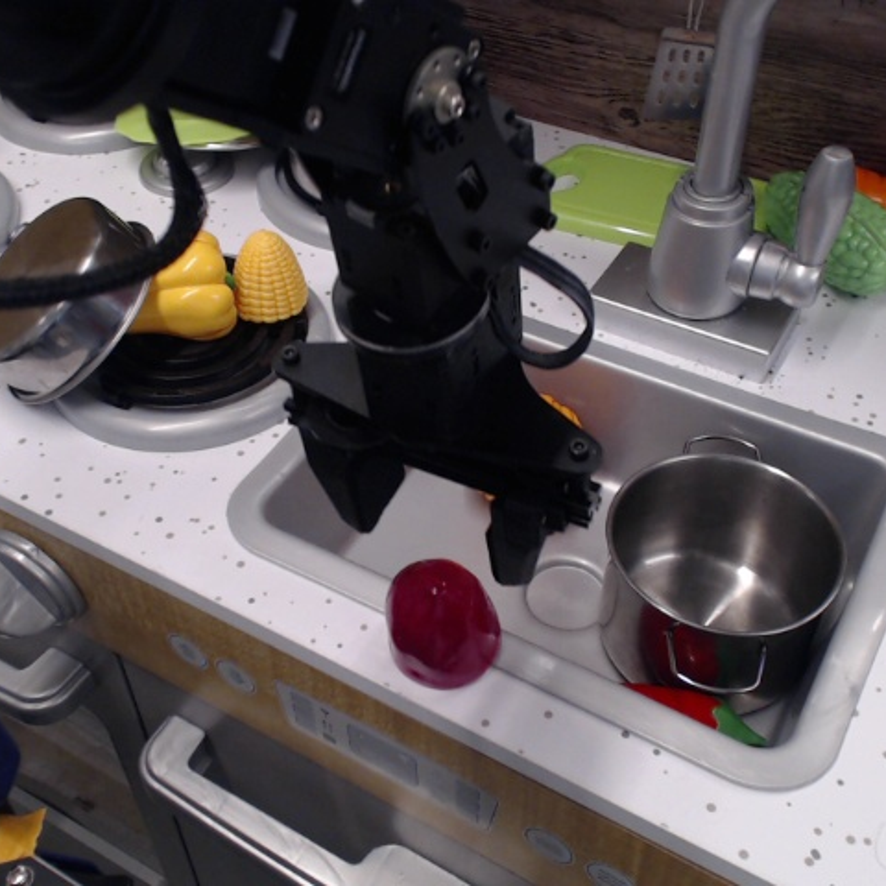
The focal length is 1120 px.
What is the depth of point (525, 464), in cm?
30.3
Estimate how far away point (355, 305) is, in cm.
28.0
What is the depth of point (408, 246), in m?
0.248
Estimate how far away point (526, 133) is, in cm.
26.2
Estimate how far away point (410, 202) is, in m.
0.251
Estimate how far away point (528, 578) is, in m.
0.344
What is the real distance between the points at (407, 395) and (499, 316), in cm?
3.4
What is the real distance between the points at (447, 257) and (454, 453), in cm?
7.6
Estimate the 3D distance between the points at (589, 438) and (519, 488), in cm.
2.5
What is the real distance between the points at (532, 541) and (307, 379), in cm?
8.0
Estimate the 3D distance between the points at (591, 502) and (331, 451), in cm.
7.9
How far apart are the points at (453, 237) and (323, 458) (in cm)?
11.5
